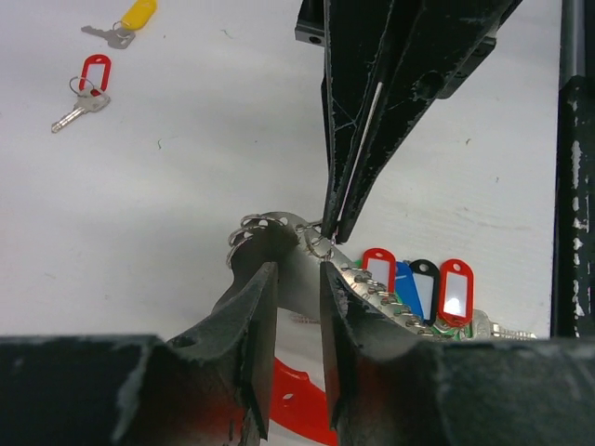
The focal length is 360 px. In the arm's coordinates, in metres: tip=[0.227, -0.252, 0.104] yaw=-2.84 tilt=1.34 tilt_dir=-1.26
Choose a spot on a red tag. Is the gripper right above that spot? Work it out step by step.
Red tag: at (98, 64)
Spot straight below the gripper: (299, 285)
Gap right in the image: about -0.182 m
Gap up in the image: about 0.222 m
Image right, in the arm's axes = (cos(yaw), sin(yaw)) = (cos(-2.84), sin(-2.84)) = (-0.955, -0.297)
Image up, in the arm's axes = (-sin(yaw), cos(yaw)) = (0.297, -0.955)
Move = gap right * image right + gap up * image up = -0.182 * (-0.955, -0.297) + 0.222 * (0.297, -0.955) = (0.240, -0.158) m
Target = tip + move = (0.227, -0.252) + (0.240, -0.158) = (0.467, -0.410) m
Length of the move = sqrt(0.240^2 + (-0.158)^2) = 0.287 m
Lined up (within 0.02 m)? 0.287 >= 0.02, so no
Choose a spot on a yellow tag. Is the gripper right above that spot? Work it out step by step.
Yellow tag: at (135, 19)
Spot straight below the gripper: (299, 285)
Gap right in the image: about -0.158 m
Gap up in the image: about 0.279 m
Image right, in the arm's axes = (cos(yaw), sin(yaw)) = (cos(-2.84), sin(-2.84)) = (-0.955, -0.297)
Image up, in the arm's axes = (-sin(yaw), cos(yaw)) = (0.297, -0.955)
Move = gap right * image right + gap up * image up = -0.158 * (-0.955, -0.297) + 0.279 * (0.297, -0.955) = (0.234, -0.220) m
Target = tip + move = (0.227, -0.252) + (0.234, -0.220) = (0.461, -0.472) m
Length of the move = sqrt(0.234^2 + (-0.220)^2) = 0.321 m
Lined up (within 0.02 m)? 0.321 >= 0.02, so no
